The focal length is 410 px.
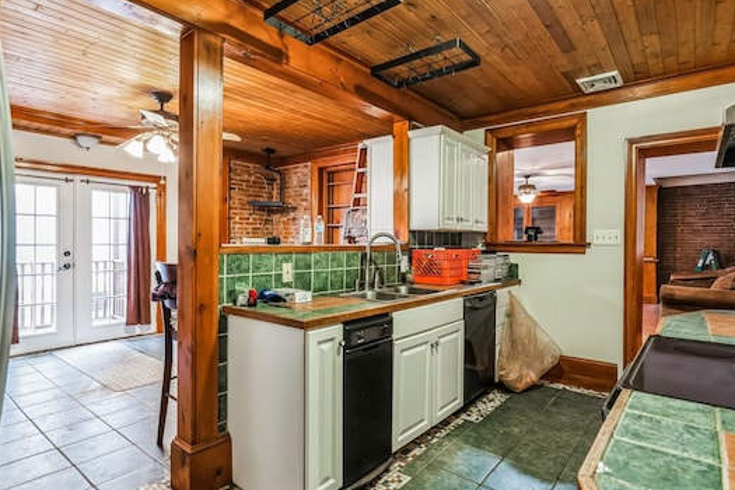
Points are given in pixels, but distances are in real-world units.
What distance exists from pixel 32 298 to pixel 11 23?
323 centimetres

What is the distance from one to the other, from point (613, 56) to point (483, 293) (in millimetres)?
1844

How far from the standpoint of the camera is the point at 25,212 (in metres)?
4.47

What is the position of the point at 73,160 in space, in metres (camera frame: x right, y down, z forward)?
(-3.29, -0.95, 4.71)

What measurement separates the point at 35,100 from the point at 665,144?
531cm

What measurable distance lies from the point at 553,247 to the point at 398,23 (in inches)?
90.1

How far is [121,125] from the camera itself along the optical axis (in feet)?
15.1

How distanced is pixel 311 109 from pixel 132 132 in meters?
2.32

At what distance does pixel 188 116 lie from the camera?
6.42 feet

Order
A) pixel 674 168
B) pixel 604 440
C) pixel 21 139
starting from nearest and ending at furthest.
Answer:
pixel 604 440 < pixel 21 139 < pixel 674 168

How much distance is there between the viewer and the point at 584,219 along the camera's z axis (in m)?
3.35

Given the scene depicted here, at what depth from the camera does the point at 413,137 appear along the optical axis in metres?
3.35

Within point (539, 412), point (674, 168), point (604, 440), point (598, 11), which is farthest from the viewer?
point (674, 168)

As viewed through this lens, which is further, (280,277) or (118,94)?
(118,94)

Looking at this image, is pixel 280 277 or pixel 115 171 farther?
pixel 115 171

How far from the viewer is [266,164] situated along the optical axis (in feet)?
19.7

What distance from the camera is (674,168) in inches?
275

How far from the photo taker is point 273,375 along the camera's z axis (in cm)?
185

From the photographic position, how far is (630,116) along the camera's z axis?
3.15 meters

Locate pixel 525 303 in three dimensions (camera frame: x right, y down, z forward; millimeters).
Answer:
(1451, 530, 3689)

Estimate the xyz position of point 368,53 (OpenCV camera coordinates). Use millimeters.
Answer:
(14, -1265, 2693)

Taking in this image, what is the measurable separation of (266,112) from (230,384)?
2825 millimetres

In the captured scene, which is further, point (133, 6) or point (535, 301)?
point (535, 301)
